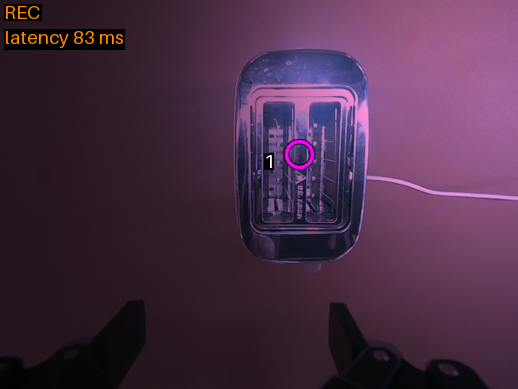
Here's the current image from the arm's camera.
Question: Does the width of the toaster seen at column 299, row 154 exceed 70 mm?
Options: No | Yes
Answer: Yes

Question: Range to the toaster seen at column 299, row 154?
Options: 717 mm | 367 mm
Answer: 367 mm

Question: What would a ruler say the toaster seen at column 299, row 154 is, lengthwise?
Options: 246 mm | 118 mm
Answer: 246 mm

